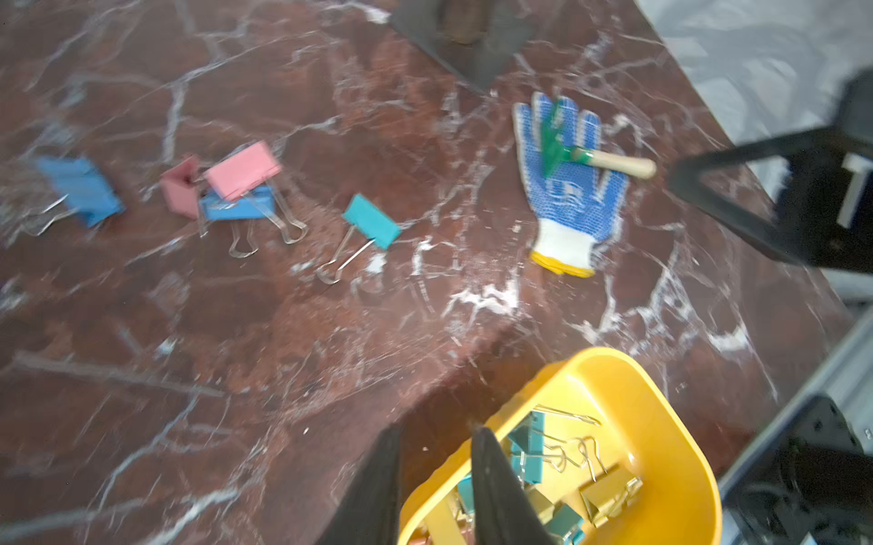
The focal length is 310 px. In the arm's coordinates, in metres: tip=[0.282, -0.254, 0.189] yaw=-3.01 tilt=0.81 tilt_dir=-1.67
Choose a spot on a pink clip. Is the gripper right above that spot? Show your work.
Pink clip: pixel (241, 173)
Where the gripper would land: (386, 400)
Gap right in the image ~ -0.128 m
Gap up in the image ~ 0.167 m
Image right, in the arm's axes = (cos(yaw), sin(yaw)) = (cos(-3.01), sin(-3.01)) = (-0.991, -0.131)
Image up, in the arm's axes = (-sin(yaw), cos(yaw)) = (0.131, -0.991)
Move = gap right * image right + gap up * image up = -0.128 * (-0.991, -0.131) + 0.167 * (0.131, -0.991) = (0.149, -0.149) m
Goal = tip + move = (0.282, -0.254) + (0.149, -0.149) = (0.431, -0.403) m
Distance to move = sqrt(0.149**2 + (-0.149)**2) = 0.211 m
Lined up (within 0.02 m)? 0.211 >= 0.02, so no
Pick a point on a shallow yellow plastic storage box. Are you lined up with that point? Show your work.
Shallow yellow plastic storage box: pixel (598, 384)
Where the gripper would land: (386, 400)
Gap right in the image ~ 0.201 m
Gap up in the image ~ 0.011 m
Image right, in the arm's axes = (cos(yaw), sin(yaw)) = (cos(-3.01), sin(-3.01)) = (-0.991, -0.131)
Image up, in the arm's axes = (-sin(yaw), cos(yaw)) = (0.131, -0.991)
Move = gap right * image right + gap up * image up = 0.201 * (-0.991, -0.131) + 0.011 * (0.131, -0.991) = (-0.198, -0.037) m
Goal = tip + move = (0.282, -0.254) + (-0.198, -0.037) = (0.084, -0.291) m
Distance to move = sqrt((-0.198)**2 + (-0.037)**2) = 0.201 m
Lined up (within 0.02 m)? 0.201 >= 0.02, so no
